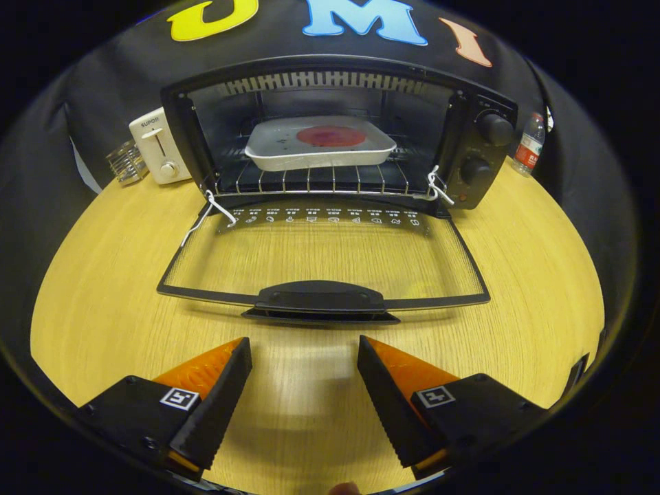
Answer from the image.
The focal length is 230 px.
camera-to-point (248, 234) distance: 22.1 cm
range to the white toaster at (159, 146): 22.5 cm
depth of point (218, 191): 21.4 cm
